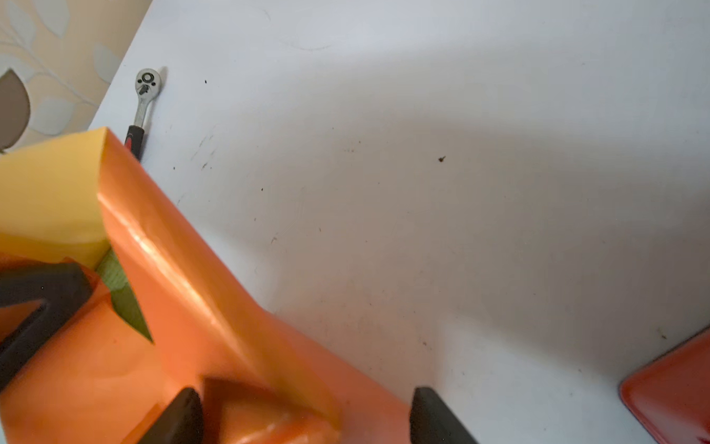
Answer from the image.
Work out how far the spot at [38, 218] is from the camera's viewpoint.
~0.116 m
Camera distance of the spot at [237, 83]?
~0.353 m
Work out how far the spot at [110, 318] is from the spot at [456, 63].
~0.246 m
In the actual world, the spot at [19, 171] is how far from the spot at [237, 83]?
~0.277 m
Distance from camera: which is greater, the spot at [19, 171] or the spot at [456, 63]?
the spot at [456, 63]
